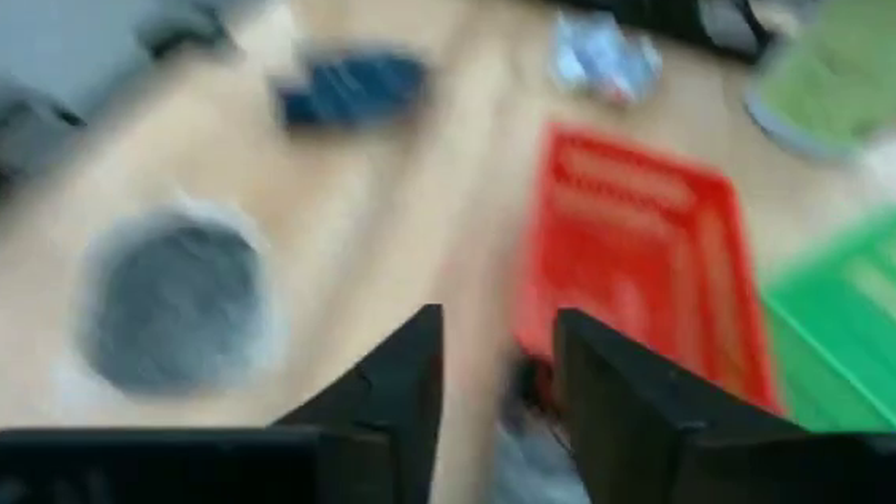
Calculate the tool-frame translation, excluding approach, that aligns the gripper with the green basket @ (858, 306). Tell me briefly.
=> Shift 0.259m to the right and 0.101m down.
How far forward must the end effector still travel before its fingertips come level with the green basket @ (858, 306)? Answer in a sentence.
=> The gripper's remaining advance to be level with the green basket @ (858, 306) is 0.201m.
